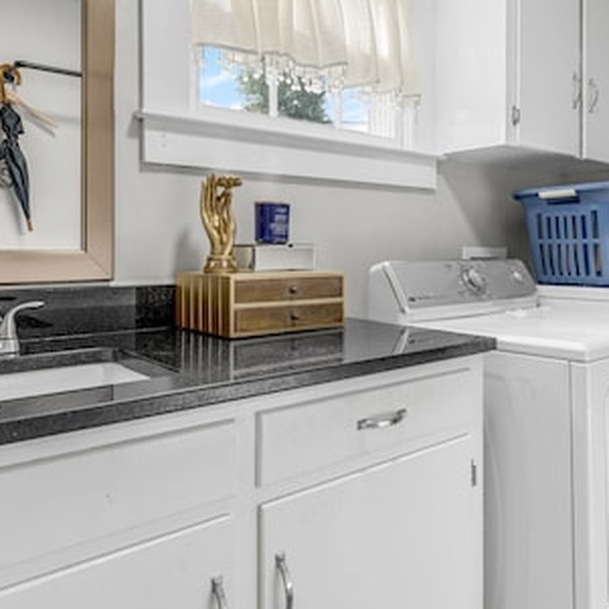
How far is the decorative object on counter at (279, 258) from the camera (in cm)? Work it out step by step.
Edges: (234, 258), (315, 258)
Physical size ≈ 21.6 cm
Size in pixels = 315 - 234 = 81 px
Focal length ≈ 620 px
Distance from the camera = focal length × physical size / size in pixels = 620 × 21.6 / 81 = 165.3 cm
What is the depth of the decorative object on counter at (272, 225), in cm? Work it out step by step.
Edges: (272, 201), (272, 245)
Physical size ≈ 12.0 cm
Size in pixels = 245 - 201 = 44 px
Distance from the camera = focal length × physical size / size in pixels = 620 × 12.0 / 44 = 169.1 cm
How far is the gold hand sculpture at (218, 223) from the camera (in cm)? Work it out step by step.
Edges: (222, 174), (214, 273)
Physical size ≈ 26.0 cm
Size in pixels = √((222 - 214)² + (273 - 174)²) = 99 px
Distance from the camera = focal length × physical size / size in pixels = 620 × 26.0 / 99 = 162.8 cm
